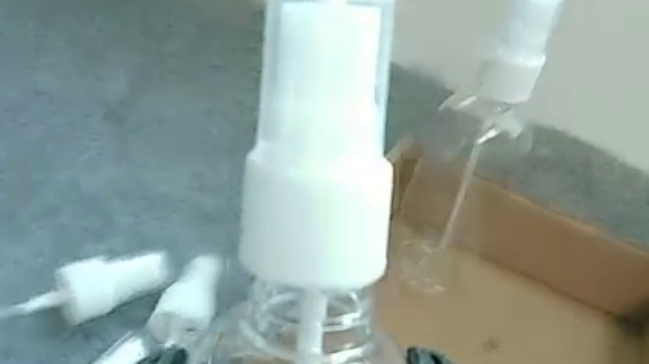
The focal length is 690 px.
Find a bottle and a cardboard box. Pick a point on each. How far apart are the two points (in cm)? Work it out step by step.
Bottle: pixel (477, 139), depth ≈ 29.0 cm
Cardboard box: pixel (575, 324), depth ≈ 33.8 cm
Offset across the image ≈ 10.2 cm
Depth offset = 33.8 - 29.0 = 4.8 cm
Total distance = √(offset across the image² + depth offset²) = √(10.2² + 4.8²) = 11.3 cm
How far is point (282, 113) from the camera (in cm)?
8.8
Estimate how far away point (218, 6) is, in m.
0.54
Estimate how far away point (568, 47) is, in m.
0.46
